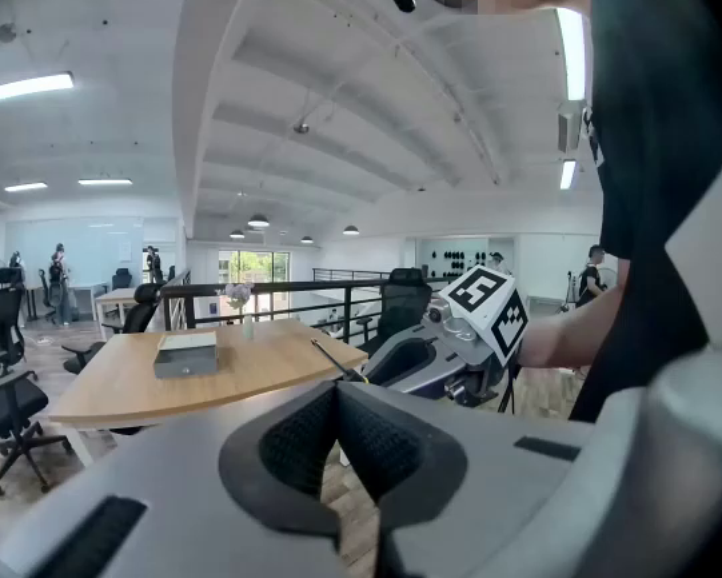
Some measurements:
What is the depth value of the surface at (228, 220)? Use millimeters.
5791mm
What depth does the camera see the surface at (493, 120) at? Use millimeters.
2388mm
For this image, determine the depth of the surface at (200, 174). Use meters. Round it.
3.78m
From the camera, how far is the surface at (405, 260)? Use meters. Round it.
6.62m
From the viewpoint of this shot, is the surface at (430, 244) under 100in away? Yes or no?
No
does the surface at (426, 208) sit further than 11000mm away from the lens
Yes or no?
No
